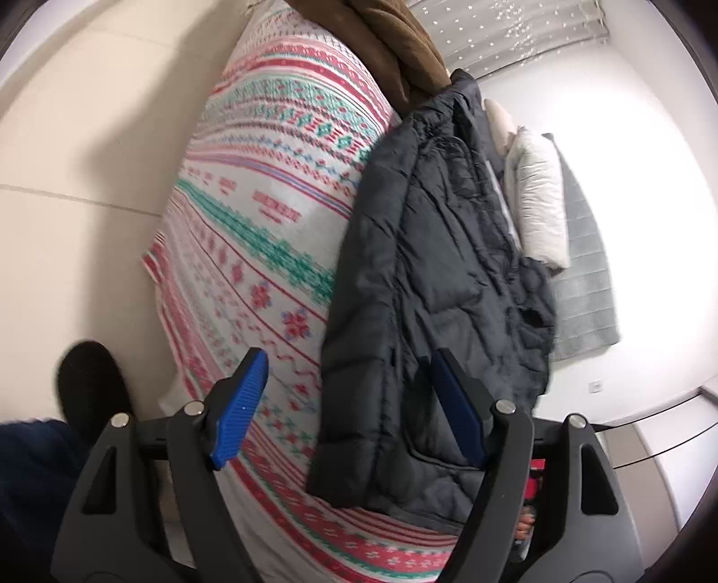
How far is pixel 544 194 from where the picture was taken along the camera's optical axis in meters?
1.346

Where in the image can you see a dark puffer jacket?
(426, 250)

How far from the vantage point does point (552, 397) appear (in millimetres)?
1543

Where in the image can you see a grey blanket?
[588, 287]

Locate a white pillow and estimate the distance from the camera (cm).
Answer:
(538, 202), 135.7 cm

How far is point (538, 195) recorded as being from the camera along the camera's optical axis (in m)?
1.351

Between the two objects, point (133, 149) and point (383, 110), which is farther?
point (133, 149)

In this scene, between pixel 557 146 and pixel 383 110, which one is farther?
pixel 557 146

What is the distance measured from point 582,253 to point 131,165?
254.0 centimetres

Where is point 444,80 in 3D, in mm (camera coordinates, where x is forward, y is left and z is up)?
(271, -126, 261)

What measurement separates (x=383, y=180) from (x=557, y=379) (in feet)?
7.401

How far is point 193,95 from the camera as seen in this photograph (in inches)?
20.83

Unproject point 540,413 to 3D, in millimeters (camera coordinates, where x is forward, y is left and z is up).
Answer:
(1579, -1522, -1041)

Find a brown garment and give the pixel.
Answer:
(385, 40)

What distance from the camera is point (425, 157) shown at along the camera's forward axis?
0.734 ft

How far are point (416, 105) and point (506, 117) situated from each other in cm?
187.4

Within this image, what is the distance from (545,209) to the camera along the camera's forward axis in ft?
4.463

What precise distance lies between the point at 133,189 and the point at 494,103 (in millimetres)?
2280

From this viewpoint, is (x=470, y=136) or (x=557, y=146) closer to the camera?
(x=470, y=136)

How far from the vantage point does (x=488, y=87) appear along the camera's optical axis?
2.115 metres

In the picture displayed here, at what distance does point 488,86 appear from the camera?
2116 millimetres
